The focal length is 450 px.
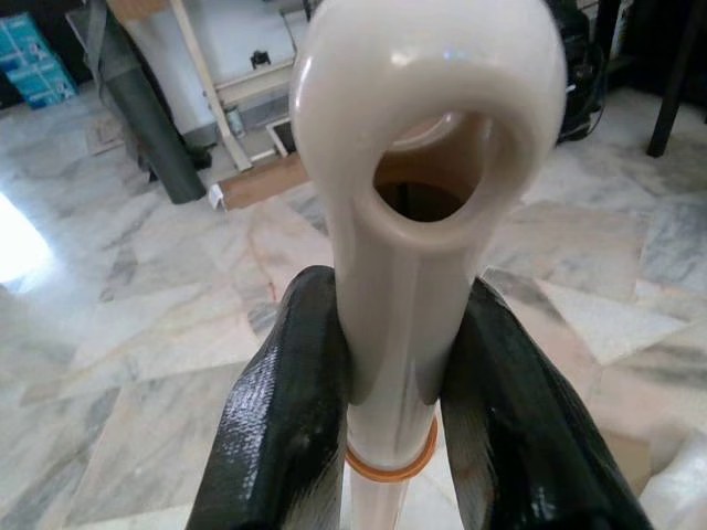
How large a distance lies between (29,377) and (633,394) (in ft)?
4.667

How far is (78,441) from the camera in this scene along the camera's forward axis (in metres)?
1.010

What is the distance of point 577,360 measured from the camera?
94.0cm

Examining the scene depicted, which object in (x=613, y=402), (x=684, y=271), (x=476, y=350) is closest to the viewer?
(x=476, y=350)

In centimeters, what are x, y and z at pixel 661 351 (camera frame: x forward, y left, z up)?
(92.4, -61.8, -17.9)

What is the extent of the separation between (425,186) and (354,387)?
0.040 m

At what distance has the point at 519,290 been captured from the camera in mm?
1101

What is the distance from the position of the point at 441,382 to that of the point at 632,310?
1.100 metres

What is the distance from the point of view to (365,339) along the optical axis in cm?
7.4

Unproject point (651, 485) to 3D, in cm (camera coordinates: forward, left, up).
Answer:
(73.8, -47.6, -36.0)

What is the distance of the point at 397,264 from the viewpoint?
61 mm

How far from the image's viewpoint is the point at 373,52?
0.171ft

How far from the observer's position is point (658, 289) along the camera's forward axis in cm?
103.2

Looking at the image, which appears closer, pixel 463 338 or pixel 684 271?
pixel 463 338

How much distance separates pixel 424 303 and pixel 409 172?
0.061ft

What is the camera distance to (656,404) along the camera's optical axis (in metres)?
0.852

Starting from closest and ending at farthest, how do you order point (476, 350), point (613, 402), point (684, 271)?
point (476, 350), point (613, 402), point (684, 271)

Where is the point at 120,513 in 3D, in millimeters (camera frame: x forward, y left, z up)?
(875, 460, -485)

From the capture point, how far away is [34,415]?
1081 millimetres

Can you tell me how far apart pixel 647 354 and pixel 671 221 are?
0.458 m

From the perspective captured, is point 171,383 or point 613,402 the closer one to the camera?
point 613,402

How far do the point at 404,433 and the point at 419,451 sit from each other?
1.6 cm

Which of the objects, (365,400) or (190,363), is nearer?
(365,400)
